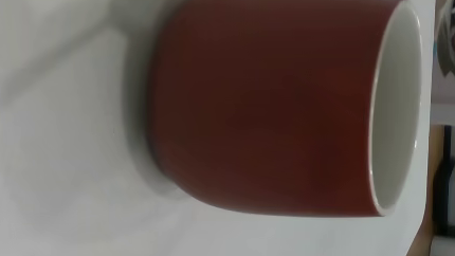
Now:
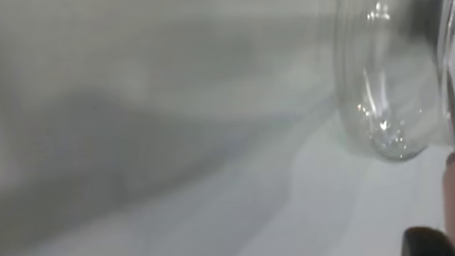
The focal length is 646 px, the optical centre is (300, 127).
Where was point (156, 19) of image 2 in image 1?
out of view
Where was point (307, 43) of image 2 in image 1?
out of view
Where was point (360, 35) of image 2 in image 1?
out of view
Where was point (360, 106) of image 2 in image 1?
out of view
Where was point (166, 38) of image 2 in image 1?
out of view
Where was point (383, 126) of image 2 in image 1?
out of view
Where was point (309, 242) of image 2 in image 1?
out of view
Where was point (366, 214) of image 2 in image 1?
out of view
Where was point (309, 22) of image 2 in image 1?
out of view
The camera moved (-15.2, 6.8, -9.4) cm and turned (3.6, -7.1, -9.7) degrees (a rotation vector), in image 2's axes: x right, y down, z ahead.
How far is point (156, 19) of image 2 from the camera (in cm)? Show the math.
In image 1: out of view, so can't triangulate
Estimated depth ≈ 10.5 cm
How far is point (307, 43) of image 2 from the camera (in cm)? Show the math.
In image 1: out of view, so can't triangulate
Estimated depth ≈ 14.8 cm
